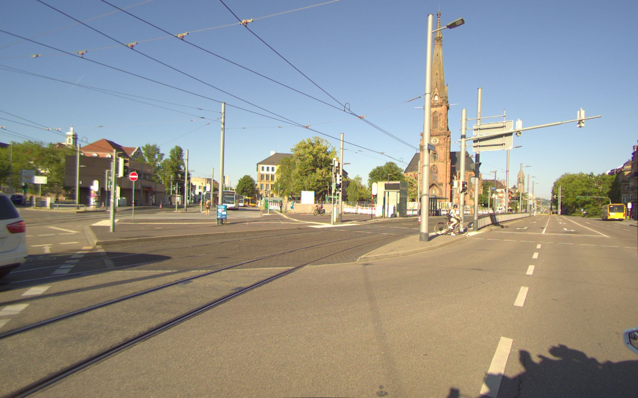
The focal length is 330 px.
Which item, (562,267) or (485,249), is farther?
(485,249)

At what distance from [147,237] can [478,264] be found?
11240 mm

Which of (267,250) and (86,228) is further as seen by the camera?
(86,228)

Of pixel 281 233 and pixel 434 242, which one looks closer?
pixel 434 242

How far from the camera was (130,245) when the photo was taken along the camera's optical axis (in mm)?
10696

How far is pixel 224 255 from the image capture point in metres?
9.08

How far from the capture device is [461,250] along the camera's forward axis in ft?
34.7

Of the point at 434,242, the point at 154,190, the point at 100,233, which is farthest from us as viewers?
the point at 154,190

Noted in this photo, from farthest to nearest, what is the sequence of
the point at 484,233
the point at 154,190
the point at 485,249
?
the point at 154,190
the point at 484,233
the point at 485,249

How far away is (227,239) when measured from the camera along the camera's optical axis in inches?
508

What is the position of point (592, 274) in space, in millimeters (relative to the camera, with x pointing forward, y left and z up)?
(7282, -6036, -1563)

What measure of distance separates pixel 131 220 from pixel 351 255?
17.0 m

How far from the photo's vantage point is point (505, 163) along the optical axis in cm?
3812

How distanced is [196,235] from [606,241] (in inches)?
681

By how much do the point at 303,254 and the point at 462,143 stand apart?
13717 millimetres

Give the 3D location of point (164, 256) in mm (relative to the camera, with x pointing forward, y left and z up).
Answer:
(8709, 4162, -1406)

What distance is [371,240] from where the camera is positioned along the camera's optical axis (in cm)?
1385

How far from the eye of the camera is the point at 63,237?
11.8 m

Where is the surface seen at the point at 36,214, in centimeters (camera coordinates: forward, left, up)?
(602, 525, -23)

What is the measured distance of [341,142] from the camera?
27.9 metres

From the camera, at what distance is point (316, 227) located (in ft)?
66.1

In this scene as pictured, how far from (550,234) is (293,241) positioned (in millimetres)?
13564

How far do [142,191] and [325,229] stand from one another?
190 feet
